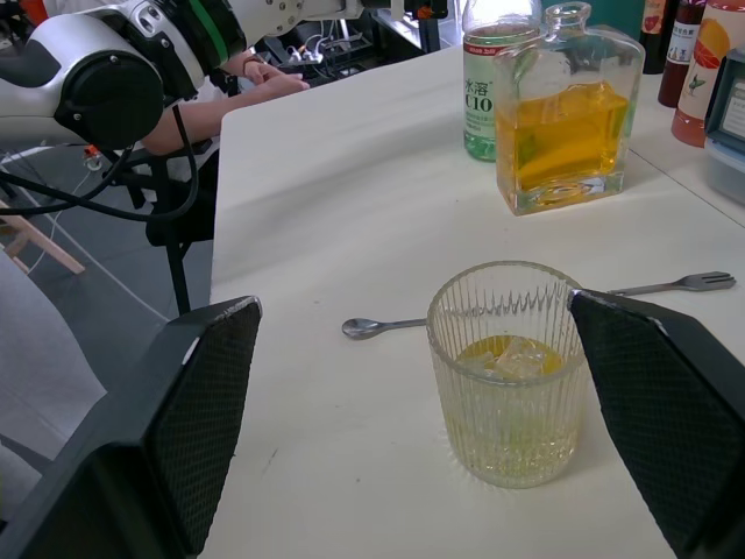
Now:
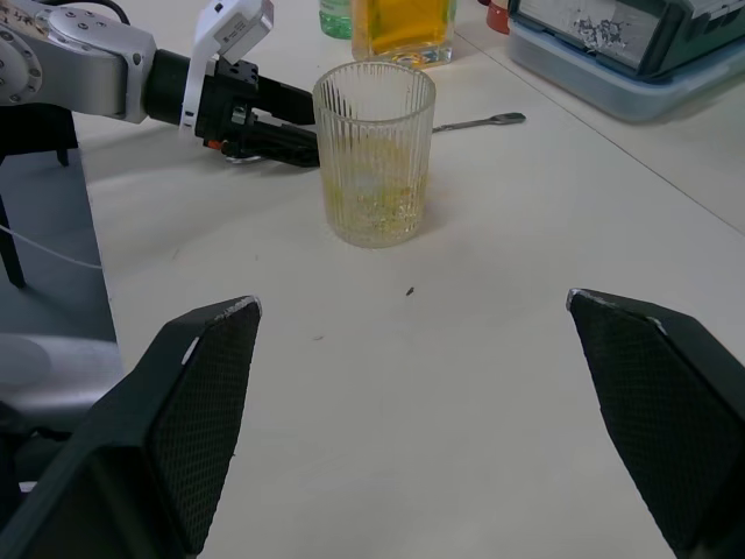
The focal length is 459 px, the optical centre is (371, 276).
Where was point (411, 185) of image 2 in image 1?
[559, 430]
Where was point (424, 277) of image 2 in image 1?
[573, 557]
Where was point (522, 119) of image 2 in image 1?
[729, 282]
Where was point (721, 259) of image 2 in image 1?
out of view
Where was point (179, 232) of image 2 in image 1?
[278, 426]
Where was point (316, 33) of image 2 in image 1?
[458, 153]
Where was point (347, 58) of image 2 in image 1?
[491, 190]
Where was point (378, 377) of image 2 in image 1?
out of view
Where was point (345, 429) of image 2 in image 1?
out of view
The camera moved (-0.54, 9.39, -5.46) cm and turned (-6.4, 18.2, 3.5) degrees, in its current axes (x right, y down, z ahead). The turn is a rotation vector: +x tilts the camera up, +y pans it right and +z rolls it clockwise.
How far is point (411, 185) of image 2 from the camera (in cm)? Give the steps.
Match in image 1: (559, 430)
Lens distortion: small
Without the rotation = (559, 430) rotated by (6.4, -18.2, -3.5) degrees = (407, 359)
Shift in y = 359 - 185 = 174 px
Pixels from centre = 359 - 276 = 83 px
Depth = (focal length * move down - pixels from centre * move ahead) / shift = (459 * 9.39 - 83 * (-5.46)) / 174 = (4310.01 - (-453.18)) / 174 = 4763.19 / 174 = 27.4 cm
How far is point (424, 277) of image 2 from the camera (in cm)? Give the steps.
Match in image 1: (573, 557)
Lens distortion: small
Without the rotation = (573, 557) rotated by (6.4, -18.2, -3.5) degrees = (422, 465)
Shift in y = 465 - 277 = 188 px
Pixels from centre = 465 - 276 = 189 px
Depth = (focal length * move down - pixels from centre * move ahead) / shift = (459 * 9.39 - 189 * (-5.46)) / 188 = (4310.01 - (-1031.94)) / 188 = 5341.95 / 188 = 28.4 cm
